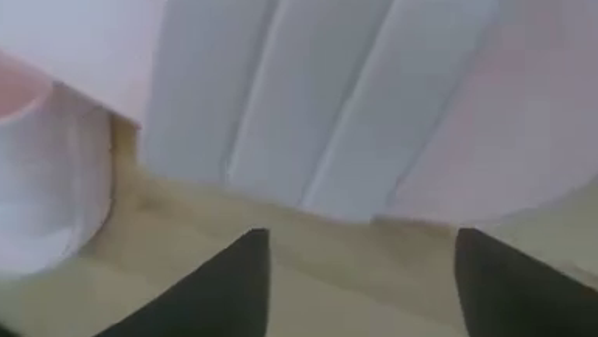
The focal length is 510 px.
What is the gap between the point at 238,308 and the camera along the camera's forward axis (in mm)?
76

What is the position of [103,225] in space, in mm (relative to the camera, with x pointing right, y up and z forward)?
(-104, -31, 275)

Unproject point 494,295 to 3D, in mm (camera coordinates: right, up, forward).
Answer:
(34, -22, 87)

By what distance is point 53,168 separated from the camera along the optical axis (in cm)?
24.1

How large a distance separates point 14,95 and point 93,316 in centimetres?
15.6

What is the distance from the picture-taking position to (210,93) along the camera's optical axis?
12.6cm

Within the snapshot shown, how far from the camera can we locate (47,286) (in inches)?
12.92

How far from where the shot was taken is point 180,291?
0.075m

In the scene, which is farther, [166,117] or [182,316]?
[166,117]

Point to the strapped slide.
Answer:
(372, 47)

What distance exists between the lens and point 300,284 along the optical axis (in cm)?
22.7

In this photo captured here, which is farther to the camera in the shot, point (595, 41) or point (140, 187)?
point (140, 187)

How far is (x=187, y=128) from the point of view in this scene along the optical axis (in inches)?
5.22

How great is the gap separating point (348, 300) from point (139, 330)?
0.534 feet

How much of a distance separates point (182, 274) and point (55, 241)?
2.72 inches

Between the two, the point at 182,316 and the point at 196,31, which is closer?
the point at 182,316

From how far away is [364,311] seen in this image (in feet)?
0.710
